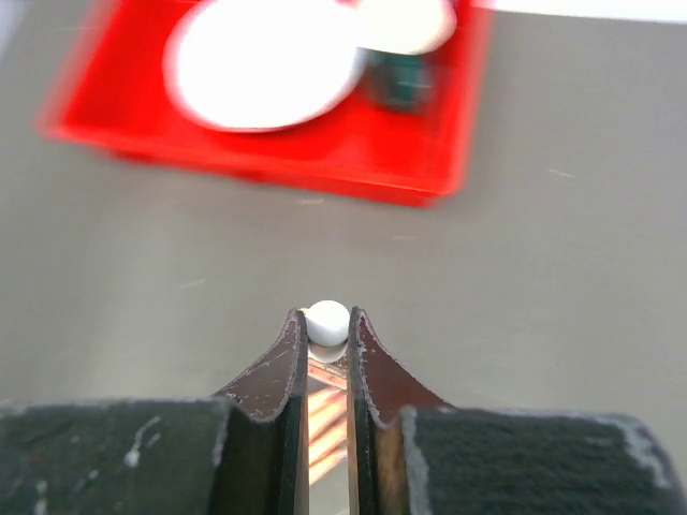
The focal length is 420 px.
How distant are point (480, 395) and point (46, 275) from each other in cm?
48.3

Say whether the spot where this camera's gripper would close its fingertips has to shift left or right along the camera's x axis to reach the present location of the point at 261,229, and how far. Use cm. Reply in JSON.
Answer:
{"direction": "left", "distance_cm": 8.7}

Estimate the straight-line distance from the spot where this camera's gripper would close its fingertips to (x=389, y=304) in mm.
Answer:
285

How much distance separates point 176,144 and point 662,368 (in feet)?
1.864

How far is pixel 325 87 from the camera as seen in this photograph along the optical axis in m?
0.461

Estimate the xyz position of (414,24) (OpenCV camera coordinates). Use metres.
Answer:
(0.066, -0.219, 0.385)

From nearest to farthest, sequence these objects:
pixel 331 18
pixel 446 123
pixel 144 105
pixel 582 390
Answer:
pixel 582 390 → pixel 446 123 → pixel 331 18 → pixel 144 105

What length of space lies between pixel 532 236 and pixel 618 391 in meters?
0.166

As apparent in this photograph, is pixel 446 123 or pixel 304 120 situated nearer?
pixel 446 123

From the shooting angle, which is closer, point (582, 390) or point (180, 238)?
point (582, 390)

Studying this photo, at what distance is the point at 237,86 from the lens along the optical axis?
0.490 m

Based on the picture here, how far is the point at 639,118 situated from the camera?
18.49 inches

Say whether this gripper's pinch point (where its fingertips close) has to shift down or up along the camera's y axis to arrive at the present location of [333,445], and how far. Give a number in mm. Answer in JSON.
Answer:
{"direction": "down", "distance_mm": 150}

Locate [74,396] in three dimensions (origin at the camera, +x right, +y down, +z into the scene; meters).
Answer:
(-0.275, 0.139, 0.426)

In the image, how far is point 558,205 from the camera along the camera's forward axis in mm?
446

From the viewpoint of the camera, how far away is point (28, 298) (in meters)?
0.463

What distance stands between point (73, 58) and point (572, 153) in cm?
64.8

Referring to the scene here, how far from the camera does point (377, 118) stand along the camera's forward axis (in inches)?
19.39

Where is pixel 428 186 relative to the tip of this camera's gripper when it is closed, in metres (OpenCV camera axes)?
(0.080, -0.087, 0.228)

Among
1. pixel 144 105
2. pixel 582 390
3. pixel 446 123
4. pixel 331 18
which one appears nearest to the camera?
pixel 582 390

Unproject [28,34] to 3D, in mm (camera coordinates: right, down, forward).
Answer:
(-441, -317, 584)

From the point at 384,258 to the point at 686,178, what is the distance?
0.334m

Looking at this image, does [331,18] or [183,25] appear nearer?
[331,18]

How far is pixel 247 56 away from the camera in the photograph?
1.655 feet

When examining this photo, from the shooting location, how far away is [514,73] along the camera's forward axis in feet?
1.641

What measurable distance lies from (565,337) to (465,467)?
16.95 inches

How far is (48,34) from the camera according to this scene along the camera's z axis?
0.581 metres
